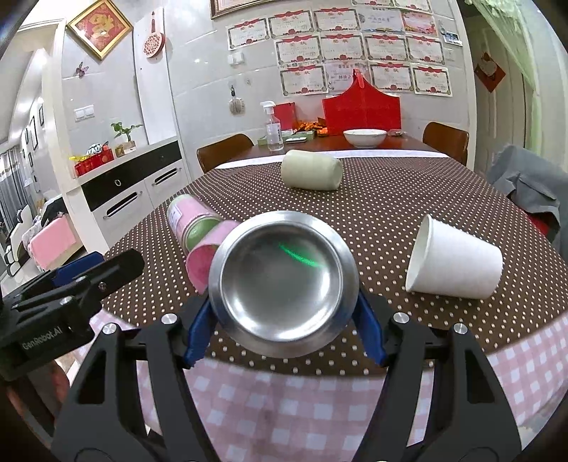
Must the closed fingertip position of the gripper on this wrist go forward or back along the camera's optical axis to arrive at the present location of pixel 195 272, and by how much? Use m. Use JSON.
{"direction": "forward", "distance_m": 0.085}

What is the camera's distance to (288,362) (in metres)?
0.14

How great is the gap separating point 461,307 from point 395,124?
110.3 cm

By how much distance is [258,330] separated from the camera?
0.258ft

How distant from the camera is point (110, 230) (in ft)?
2.97

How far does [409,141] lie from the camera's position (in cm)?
80.5

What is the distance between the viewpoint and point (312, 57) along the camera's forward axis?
1.04m

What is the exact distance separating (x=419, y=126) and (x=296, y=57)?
872mm

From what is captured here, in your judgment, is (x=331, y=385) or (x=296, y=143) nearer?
(x=331, y=385)

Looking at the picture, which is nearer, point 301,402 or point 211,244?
point 301,402

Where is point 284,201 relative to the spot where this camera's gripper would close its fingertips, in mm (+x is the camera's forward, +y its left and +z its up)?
(286, 3, 71)

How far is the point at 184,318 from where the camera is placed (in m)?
0.07

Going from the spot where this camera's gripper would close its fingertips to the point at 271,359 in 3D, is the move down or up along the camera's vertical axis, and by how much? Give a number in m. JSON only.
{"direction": "down", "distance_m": 0.074}

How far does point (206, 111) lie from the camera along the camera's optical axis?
133.8 centimetres

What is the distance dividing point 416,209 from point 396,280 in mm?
173

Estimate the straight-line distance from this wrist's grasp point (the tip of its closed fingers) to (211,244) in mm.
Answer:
101

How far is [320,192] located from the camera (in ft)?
1.39

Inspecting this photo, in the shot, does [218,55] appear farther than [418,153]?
Yes

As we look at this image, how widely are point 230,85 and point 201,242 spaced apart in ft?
4.56

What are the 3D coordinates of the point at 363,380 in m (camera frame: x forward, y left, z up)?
(0.121, -0.057, -0.117)

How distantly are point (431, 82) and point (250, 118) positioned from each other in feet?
3.97

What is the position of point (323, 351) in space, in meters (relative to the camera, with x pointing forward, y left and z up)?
(0.149, -0.030, -0.104)

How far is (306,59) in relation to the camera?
1058 millimetres

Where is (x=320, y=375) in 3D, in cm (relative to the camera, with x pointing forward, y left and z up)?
(13.2, -2.6, -11.5)

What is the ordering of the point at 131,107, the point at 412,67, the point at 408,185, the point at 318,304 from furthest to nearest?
the point at 131,107, the point at 412,67, the point at 408,185, the point at 318,304

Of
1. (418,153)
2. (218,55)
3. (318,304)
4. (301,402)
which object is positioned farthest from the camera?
(218,55)

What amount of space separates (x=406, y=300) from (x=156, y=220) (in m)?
0.49
